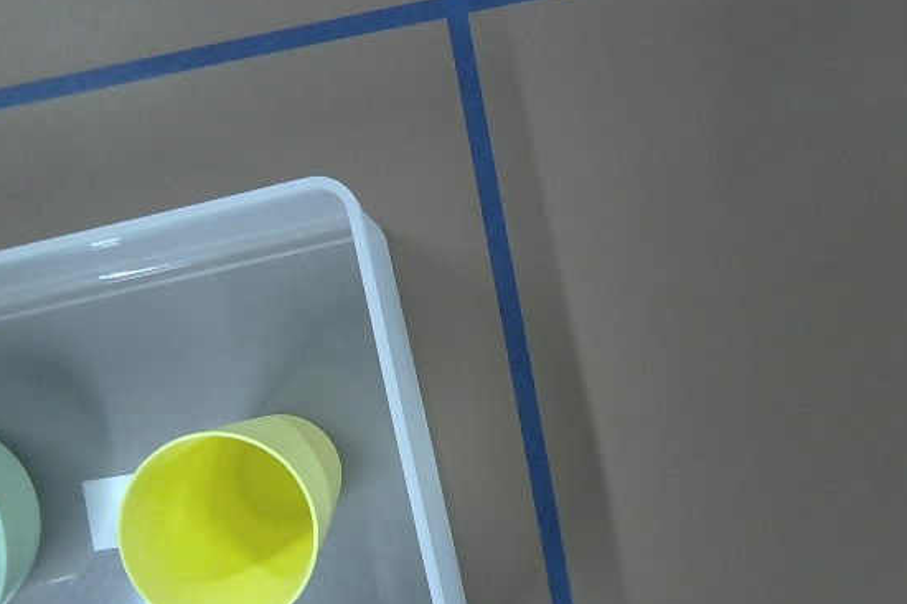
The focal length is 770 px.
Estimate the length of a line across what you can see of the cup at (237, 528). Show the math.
True size ≈ 8.2 cm
Edges: (120, 557), (335, 504)
Apparent size = sqrt((335 - 120)^2 + (557 - 504)^2) = 221 px
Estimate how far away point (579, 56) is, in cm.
35.6
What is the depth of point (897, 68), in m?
0.349
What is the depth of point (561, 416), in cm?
36.2
